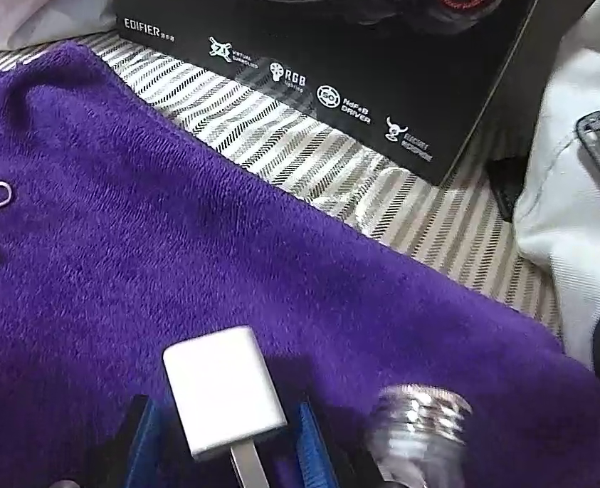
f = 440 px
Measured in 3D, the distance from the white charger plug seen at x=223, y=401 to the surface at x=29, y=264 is 9.5 centimeters.
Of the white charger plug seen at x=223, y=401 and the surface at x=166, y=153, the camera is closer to the white charger plug seen at x=223, y=401.
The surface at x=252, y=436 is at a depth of 9.9 centimeters.
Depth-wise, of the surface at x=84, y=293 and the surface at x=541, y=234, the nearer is the surface at x=84, y=293.
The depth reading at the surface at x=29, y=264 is 13.8 centimeters.
